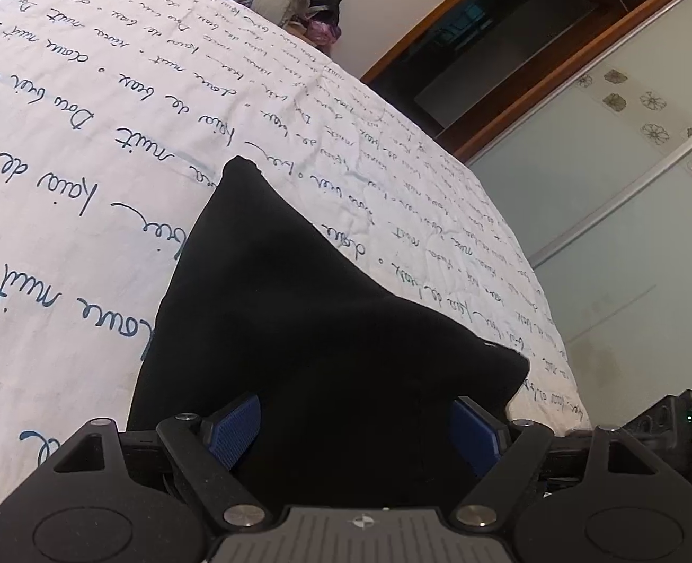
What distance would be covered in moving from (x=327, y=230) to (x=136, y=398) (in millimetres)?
209

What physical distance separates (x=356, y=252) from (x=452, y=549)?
28.8cm

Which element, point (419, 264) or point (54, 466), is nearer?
point (54, 466)

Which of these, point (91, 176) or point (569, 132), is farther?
point (569, 132)

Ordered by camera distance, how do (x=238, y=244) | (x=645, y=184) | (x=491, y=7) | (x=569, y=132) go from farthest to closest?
(x=491, y=7) > (x=569, y=132) > (x=645, y=184) > (x=238, y=244)

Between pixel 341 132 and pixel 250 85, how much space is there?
0.134 m

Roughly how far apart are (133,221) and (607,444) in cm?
22.8

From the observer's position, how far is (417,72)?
3655mm

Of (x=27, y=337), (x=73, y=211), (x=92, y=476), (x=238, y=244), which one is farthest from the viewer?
(x=238, y=244)

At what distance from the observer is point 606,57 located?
1187mm

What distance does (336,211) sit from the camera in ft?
1.125

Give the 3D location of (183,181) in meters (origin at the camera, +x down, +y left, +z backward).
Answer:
(-0.066, 0.106, -0.239)

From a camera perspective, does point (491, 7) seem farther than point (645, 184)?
Yes

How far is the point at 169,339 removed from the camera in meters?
0.162

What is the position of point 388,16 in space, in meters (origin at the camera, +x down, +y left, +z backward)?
(-1.676, -0.247, -2.086)

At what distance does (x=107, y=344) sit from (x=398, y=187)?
15.70 inches

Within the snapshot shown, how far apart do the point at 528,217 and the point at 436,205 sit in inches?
31.46

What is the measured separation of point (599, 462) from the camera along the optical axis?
2.56 inches

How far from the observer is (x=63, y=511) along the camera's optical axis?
0.162 feet

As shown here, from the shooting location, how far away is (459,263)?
472 millimetres

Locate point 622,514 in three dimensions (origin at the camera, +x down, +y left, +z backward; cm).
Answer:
(4.1, -4.9, -4.8)

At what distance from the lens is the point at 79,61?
22.2 centimetres

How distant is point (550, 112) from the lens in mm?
1338
